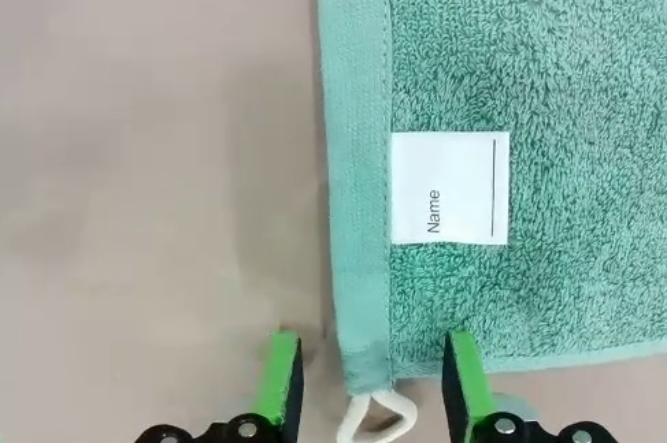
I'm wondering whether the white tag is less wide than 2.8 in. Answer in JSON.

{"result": true}

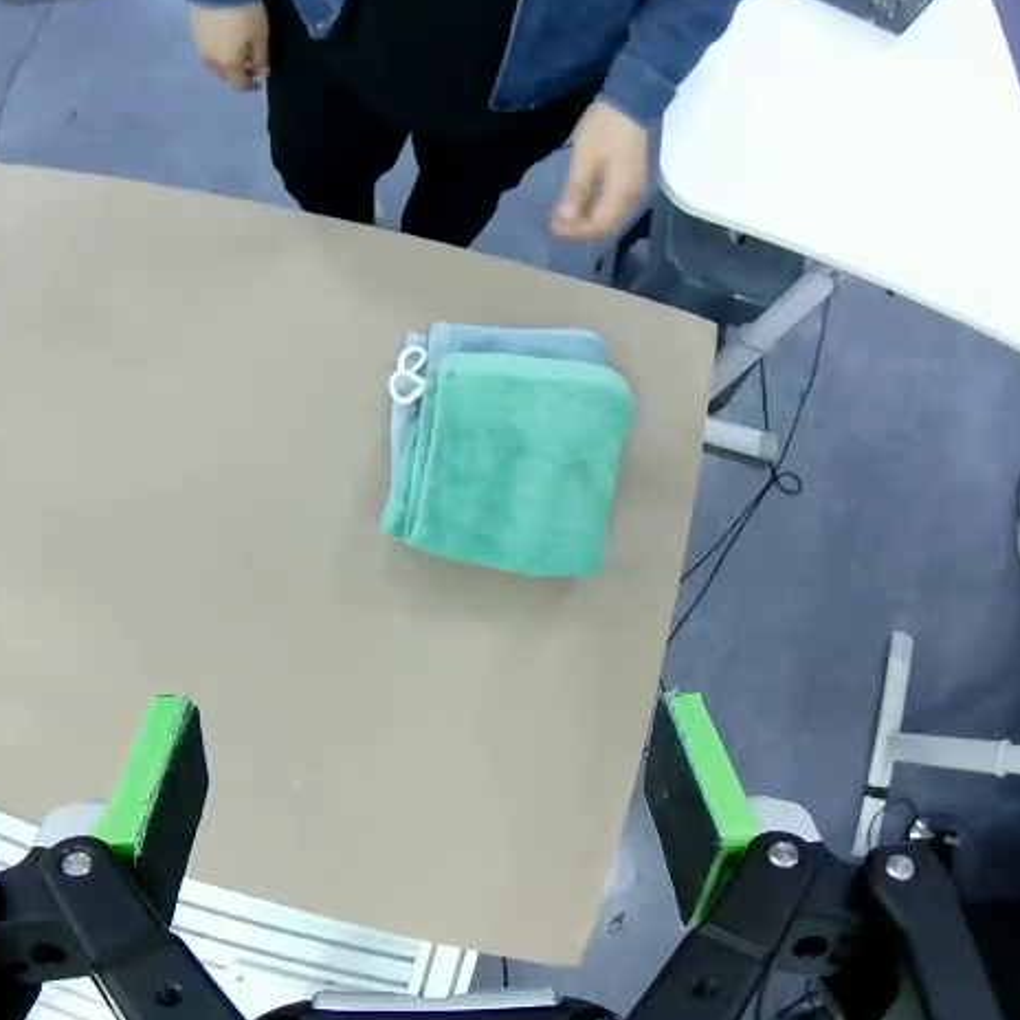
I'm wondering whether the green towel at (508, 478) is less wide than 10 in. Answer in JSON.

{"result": true}

